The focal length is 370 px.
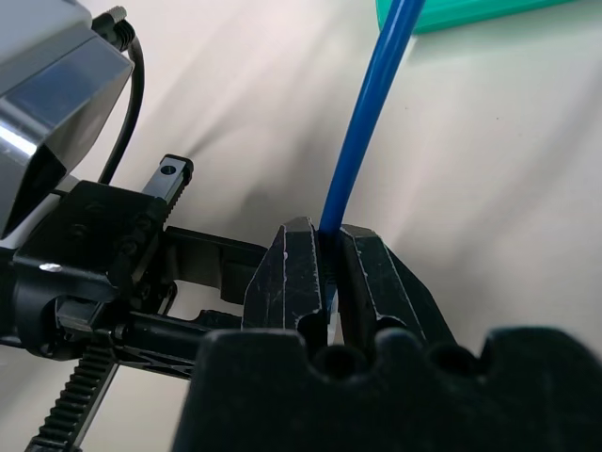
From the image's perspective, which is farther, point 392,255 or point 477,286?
point 477,286

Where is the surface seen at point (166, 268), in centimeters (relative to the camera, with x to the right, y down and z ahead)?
(-4.9, 1.6, 14.2)

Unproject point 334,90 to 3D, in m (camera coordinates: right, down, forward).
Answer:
(0.020, -0.070, 0.192)

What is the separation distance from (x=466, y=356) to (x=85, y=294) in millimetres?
97

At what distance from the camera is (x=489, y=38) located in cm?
16.4

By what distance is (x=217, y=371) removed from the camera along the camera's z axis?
0.169ft

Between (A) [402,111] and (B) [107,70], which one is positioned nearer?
(B) [107,70]

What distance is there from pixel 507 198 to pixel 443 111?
48mm

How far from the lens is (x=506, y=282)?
0.124 m

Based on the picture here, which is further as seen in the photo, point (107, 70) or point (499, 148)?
point (499, 148)

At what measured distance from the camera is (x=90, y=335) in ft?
0.350

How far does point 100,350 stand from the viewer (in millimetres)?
112

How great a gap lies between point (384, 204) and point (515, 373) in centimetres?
10.7

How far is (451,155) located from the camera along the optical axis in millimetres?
150

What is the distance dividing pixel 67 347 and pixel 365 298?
9.7 cm

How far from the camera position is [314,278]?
7.1 centimetres

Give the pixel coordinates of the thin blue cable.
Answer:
[363, 118]

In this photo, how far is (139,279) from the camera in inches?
4.74
